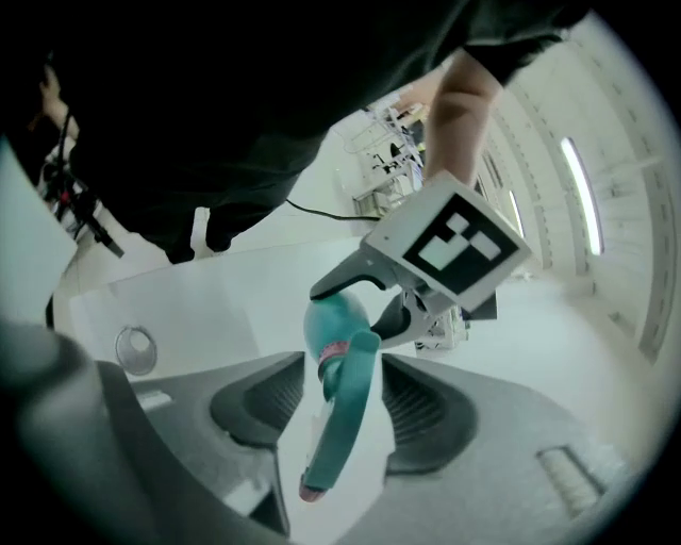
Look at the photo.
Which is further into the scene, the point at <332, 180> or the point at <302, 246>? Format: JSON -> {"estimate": "point at <332, 180>"}
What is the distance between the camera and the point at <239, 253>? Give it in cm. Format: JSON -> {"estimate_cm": 23.3}
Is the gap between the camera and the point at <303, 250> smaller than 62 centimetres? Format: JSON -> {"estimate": true}
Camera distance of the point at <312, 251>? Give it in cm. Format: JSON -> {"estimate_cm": 33.6}
